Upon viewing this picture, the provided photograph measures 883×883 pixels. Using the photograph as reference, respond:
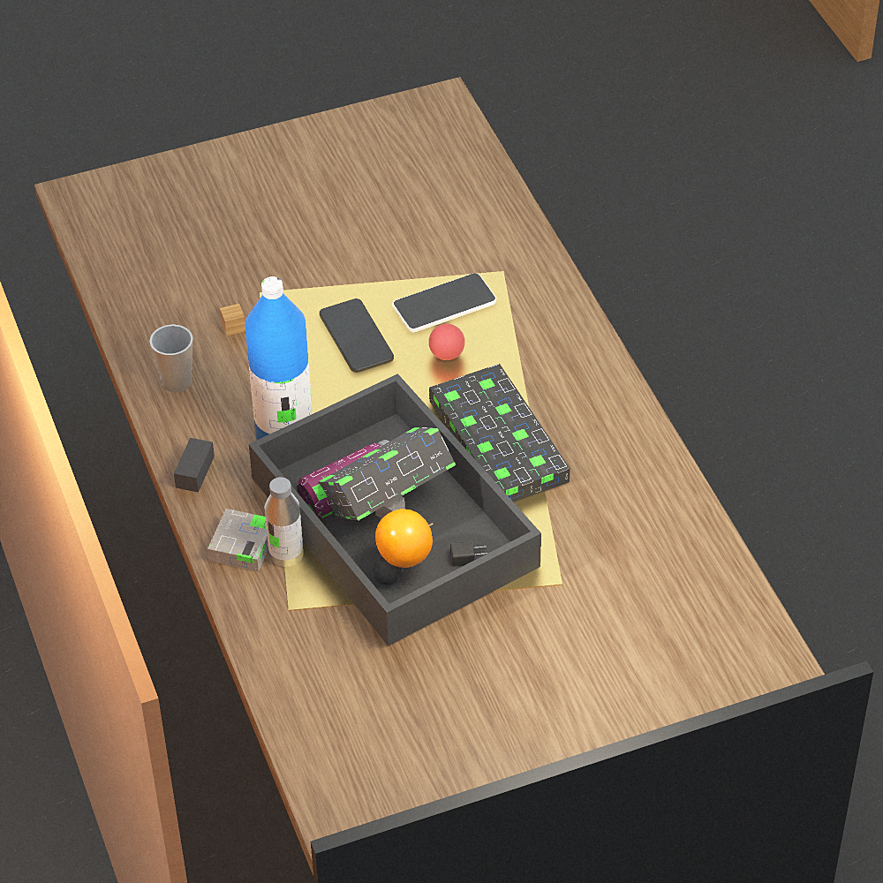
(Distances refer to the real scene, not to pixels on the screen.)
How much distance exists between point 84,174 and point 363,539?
0.948 m

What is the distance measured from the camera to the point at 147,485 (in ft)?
15.068

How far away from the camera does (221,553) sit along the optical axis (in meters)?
3.616

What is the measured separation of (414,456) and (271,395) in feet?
0.817

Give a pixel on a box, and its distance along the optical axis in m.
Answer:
(500, 432), 3.757 m

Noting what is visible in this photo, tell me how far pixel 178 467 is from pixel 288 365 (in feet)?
0.779

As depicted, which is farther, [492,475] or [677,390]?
[677,390]

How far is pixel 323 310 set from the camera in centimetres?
397.2

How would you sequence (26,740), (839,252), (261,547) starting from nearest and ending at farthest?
(261,547), (26,740), (839,252)

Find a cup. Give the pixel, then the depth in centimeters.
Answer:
[173, 356], 379.7 centimeters

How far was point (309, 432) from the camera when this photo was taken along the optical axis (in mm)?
3733

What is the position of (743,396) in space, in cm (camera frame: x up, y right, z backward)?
(8.4, 56.8, -472.6)

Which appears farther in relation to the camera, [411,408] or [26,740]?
[26,740]

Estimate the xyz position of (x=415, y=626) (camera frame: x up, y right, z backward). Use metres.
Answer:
(-0.261, -0.037, -3.534)

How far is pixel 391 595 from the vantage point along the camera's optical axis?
11.759 feet

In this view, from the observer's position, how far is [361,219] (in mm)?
4130

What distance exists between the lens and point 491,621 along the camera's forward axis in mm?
3557

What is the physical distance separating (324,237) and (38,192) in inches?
19.49

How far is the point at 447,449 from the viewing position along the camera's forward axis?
11.819 feet
